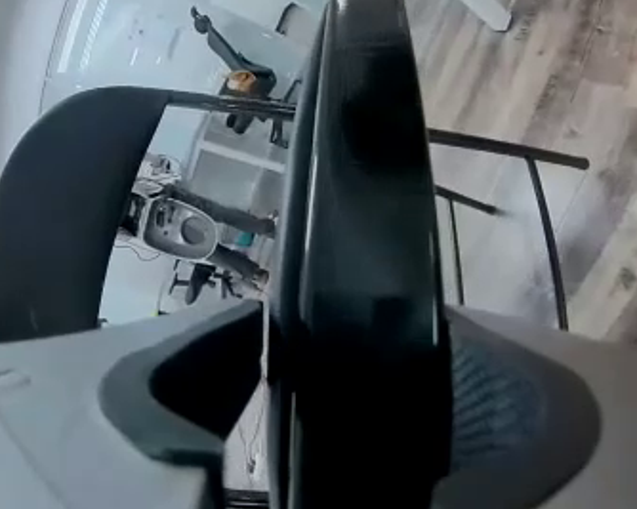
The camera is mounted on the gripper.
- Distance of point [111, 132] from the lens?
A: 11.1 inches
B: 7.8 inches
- A
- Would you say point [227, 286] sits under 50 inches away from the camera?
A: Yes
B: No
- B
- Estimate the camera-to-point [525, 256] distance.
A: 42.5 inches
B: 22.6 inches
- B
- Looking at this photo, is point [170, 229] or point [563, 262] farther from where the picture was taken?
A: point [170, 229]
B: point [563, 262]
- A
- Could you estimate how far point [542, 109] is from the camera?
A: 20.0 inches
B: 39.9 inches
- A
